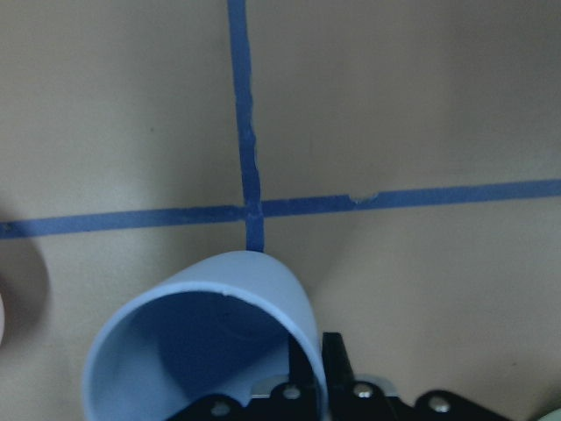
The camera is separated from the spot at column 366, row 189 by 217 millimetres.
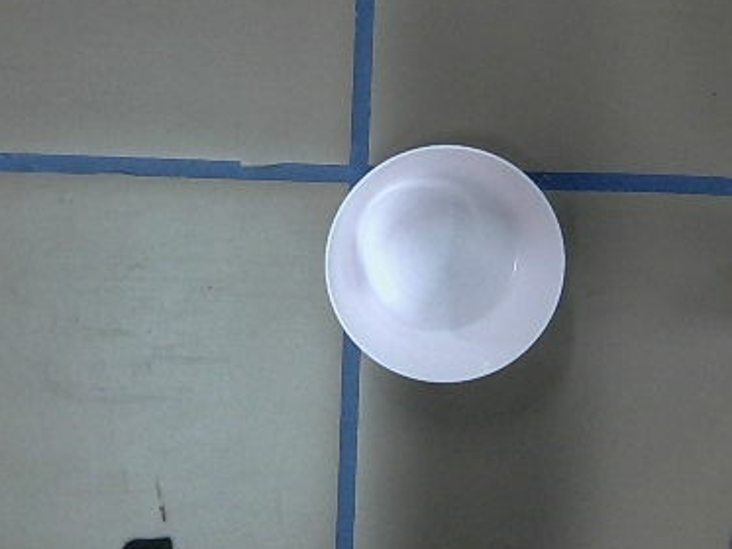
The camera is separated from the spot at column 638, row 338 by 504 millimetres.
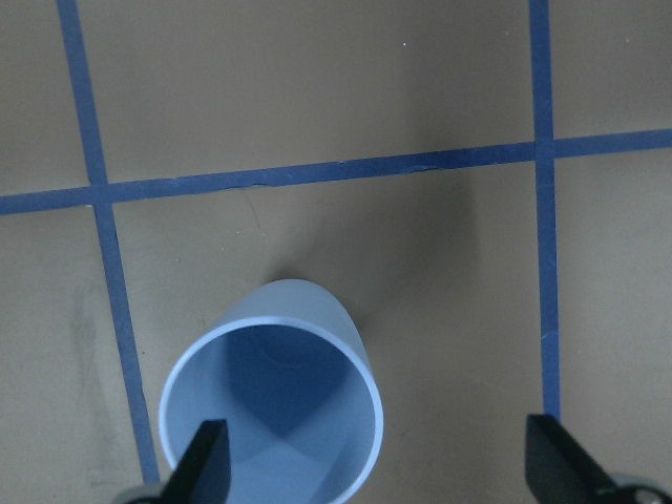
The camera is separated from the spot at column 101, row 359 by 273 millimetres.
